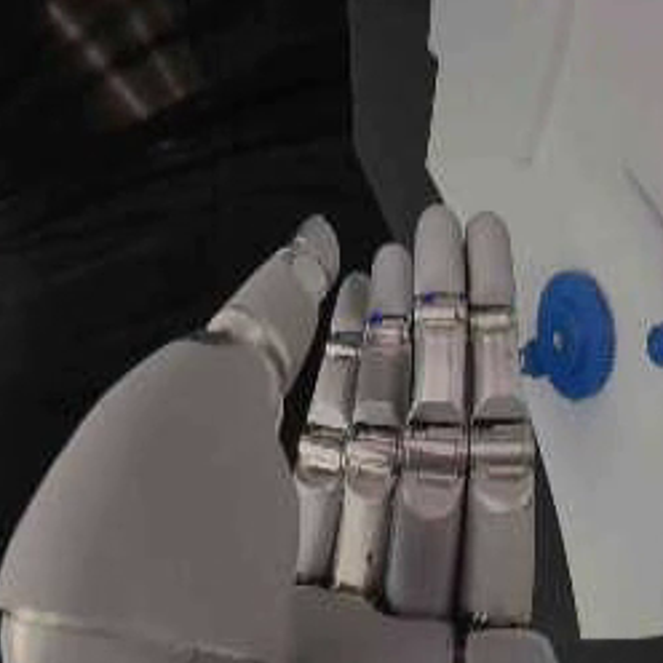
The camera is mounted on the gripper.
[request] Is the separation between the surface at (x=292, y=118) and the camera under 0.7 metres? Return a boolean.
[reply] false
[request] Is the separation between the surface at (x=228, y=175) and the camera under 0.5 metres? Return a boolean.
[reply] false
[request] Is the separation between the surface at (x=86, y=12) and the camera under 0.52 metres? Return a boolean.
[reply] false
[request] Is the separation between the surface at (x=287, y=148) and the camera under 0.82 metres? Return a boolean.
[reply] false
